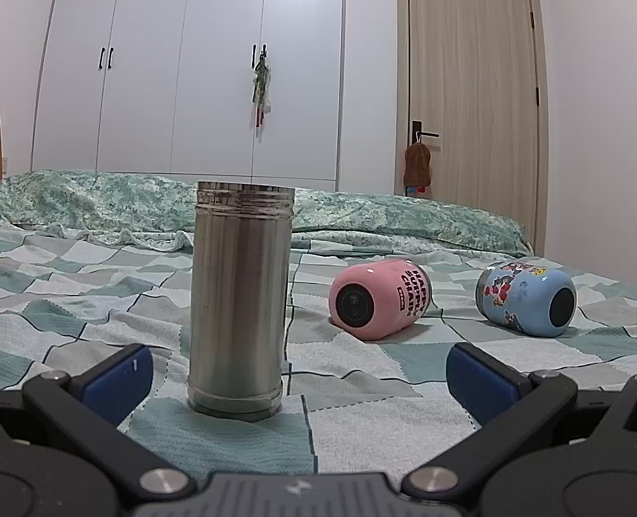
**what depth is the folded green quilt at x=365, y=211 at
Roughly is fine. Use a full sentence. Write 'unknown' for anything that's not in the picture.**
The picture puts the folded green quilt at x=365, y=211 at a depth of 1.19 meters.

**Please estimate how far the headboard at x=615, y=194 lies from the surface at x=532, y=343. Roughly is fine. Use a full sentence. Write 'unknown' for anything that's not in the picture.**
unknown

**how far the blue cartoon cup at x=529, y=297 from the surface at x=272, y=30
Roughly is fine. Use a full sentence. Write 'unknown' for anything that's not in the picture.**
The Euclidean distance from the blue cartoon cup at x=529, y=297 to the surface at x=272, y=30 measures 2.19 meters.

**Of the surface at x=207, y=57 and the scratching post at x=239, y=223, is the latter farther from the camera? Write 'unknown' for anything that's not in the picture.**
unknown

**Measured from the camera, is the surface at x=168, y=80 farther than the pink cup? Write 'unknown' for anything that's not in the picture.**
Yes.

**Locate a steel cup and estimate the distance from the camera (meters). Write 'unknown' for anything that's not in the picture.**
x=240, y=297, 0.26 meters

